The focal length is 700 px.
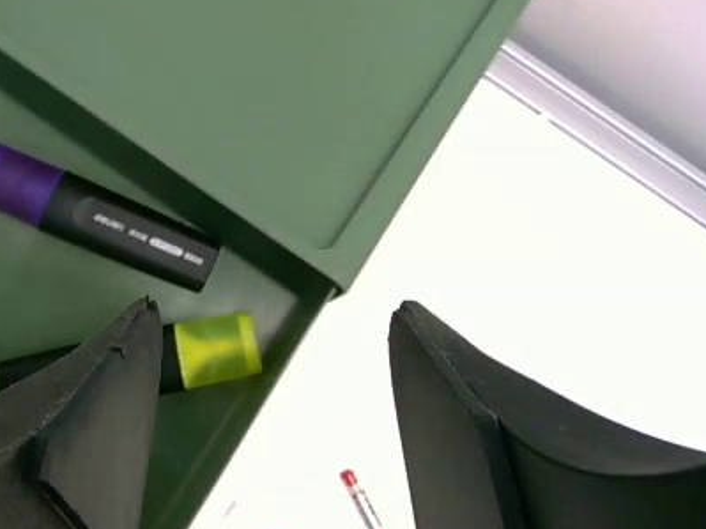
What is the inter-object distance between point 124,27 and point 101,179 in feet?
0.260

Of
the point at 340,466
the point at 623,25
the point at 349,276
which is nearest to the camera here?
the point at 349,276

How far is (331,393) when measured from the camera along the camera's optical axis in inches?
17.87

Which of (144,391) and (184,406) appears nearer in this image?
(144,391)

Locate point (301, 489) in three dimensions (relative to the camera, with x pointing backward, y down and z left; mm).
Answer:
(-438, 138, 33)

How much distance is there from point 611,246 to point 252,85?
0.360 meters

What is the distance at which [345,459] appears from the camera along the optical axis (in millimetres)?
448

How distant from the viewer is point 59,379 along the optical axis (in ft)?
0.314

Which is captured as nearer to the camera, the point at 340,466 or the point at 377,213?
the point at 377,213

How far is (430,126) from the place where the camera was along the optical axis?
0.850ft

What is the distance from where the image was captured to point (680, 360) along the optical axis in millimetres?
520

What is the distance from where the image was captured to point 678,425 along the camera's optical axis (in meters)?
0.509

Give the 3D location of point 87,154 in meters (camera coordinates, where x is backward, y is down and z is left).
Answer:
(-0.296, -0.048, 0.118)

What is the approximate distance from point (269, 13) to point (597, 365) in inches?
14.08

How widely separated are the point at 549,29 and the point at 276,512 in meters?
0.407

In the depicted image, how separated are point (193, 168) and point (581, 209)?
1.198ft

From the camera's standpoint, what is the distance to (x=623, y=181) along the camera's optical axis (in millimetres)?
540

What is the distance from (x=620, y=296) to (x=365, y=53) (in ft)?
1.093

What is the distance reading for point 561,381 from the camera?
1.622 feet

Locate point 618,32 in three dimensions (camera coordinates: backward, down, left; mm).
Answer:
(-521, -172, -196)

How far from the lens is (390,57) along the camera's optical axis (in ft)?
0.864

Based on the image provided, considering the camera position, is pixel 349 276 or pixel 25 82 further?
pixel 25 82

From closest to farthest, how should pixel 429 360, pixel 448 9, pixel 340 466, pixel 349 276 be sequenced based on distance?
pixel 429 360 → pixel 349 276 → pixel 448 9 → pixel 340 466
